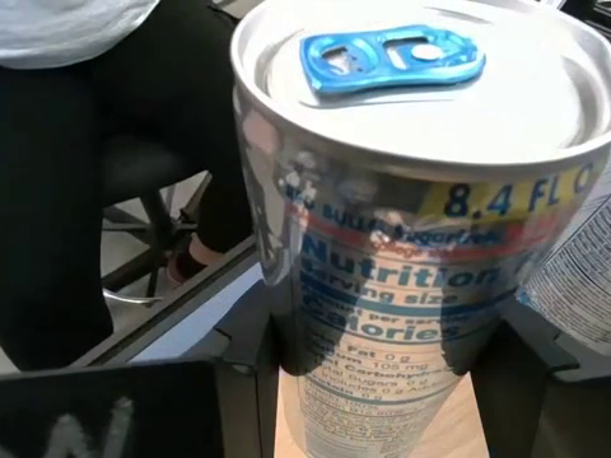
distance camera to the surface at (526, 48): 62 mm.
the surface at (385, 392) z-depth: 81 mm.
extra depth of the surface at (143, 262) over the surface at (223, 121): 339 mm.
